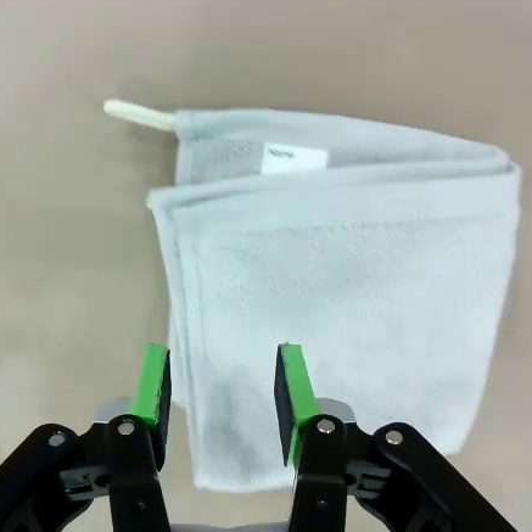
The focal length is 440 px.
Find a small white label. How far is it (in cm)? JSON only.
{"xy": [295, 158], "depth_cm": 20.7}
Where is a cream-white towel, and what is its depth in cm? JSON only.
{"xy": [339, 275], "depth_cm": 21.5}
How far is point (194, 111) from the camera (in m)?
0.21
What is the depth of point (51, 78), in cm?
22.0
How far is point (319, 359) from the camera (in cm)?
22.3
